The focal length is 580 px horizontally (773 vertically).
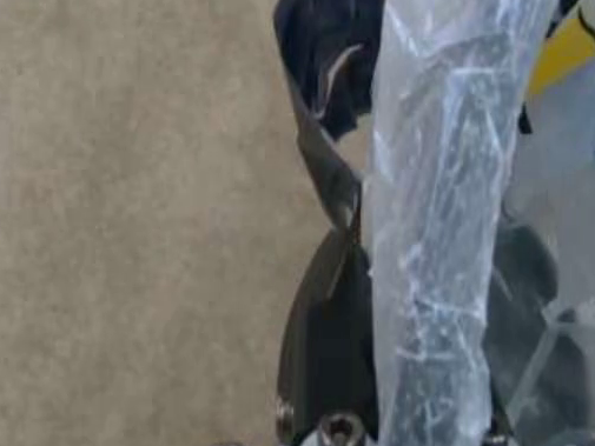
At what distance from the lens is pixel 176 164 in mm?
473

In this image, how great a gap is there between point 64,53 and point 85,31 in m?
0.024

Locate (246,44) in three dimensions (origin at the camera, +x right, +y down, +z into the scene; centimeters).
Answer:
(-4.3, -11.7, 52.0)

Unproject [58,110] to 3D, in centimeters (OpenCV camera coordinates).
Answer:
(-19.9, -7.0, 49.6)

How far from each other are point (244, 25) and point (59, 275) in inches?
8.96

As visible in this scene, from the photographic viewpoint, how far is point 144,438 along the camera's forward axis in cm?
38.7

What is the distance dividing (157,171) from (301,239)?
0.124 metres

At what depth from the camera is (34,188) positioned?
46.7cm

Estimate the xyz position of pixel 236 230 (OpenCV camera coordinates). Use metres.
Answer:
(-0.046, 0.005, 0.448)

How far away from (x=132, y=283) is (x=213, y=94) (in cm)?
14.2

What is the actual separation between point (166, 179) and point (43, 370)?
0.466 feet

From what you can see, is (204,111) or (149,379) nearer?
(149,379)

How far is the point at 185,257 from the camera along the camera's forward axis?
0.440m

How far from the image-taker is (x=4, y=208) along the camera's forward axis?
461 millimetres

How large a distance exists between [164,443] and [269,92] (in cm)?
23.6

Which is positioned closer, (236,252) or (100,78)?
(236,252)

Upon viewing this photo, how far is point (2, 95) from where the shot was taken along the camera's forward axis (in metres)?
0.505

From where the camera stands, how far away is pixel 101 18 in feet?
1.754

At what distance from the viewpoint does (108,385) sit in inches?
15.84

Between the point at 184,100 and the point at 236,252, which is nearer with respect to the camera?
the point at 236,252

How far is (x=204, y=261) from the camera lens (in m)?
0.438
